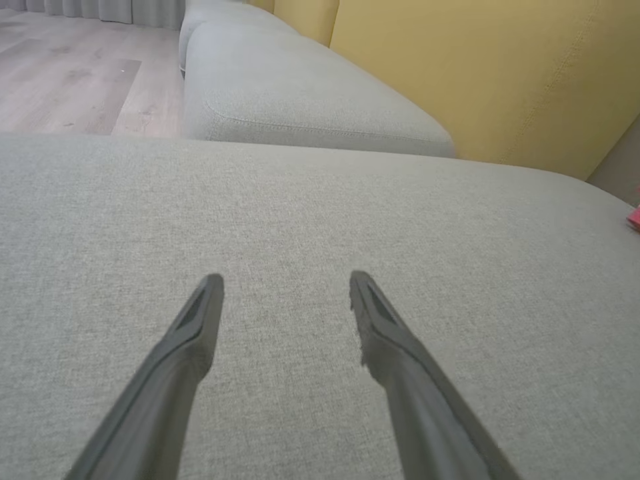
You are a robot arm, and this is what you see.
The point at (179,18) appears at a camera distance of 293.8 centimeters.
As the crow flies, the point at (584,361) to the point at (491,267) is 8.4 centimeters.
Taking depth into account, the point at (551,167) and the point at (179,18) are 342.0 centimeters apart.
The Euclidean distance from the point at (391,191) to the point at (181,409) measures 29.8 centimeters.
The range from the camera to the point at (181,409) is 6.5 centimeters.
